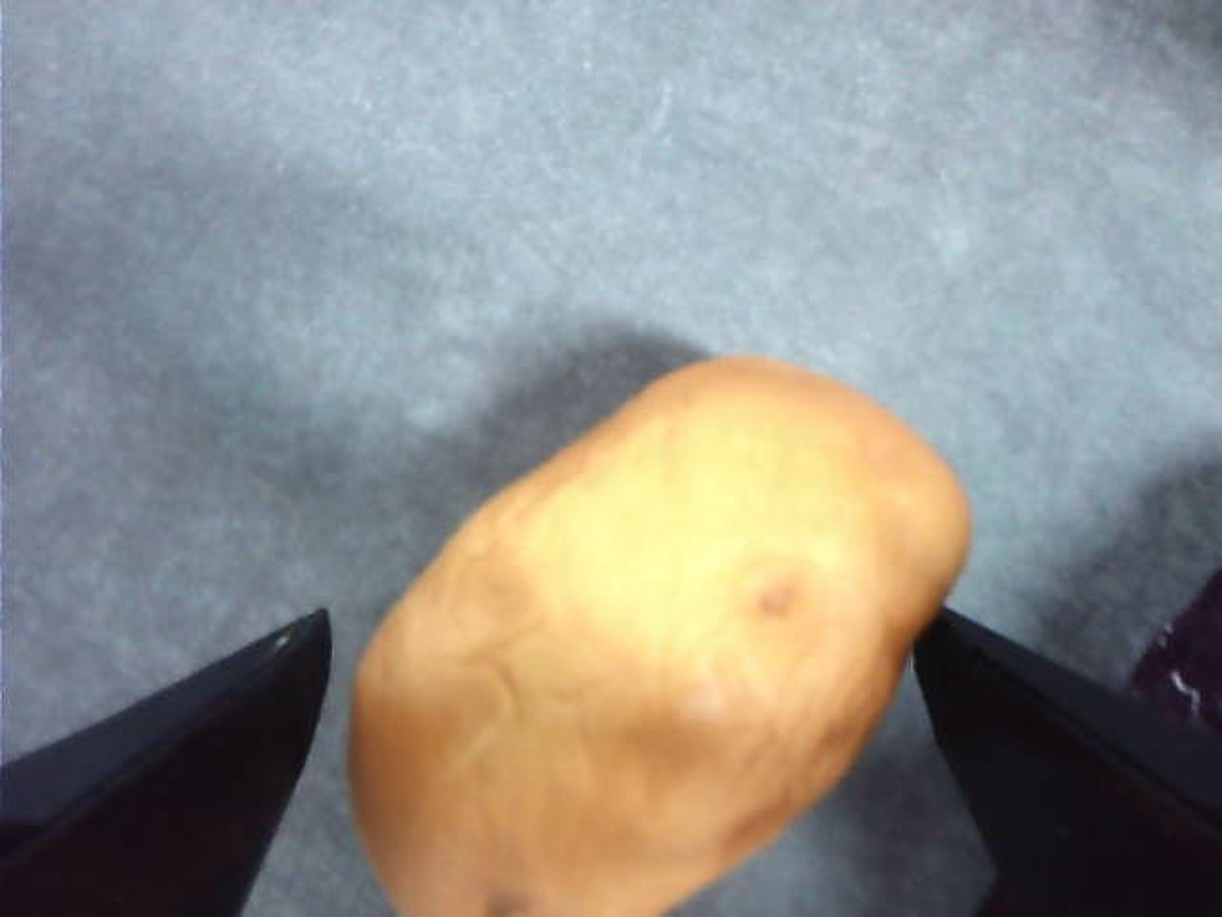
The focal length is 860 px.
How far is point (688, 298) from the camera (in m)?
0.166
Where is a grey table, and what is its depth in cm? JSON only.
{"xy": [382, 230], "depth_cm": 16.8}
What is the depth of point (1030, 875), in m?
0.104
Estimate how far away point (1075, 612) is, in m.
0.159
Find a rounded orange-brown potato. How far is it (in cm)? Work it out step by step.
Position in the image: (659, 631)
Endpoints: (369, 857), (933, 451)
Span in pixels = sqrt((933 - 369)^2 + (857 - 451)^2) = 695 px
Real span ≈ 9.3 cm
Depth = focal length * real span / span in pixels = 860 * 9.3 / 695 = 11.5 cm
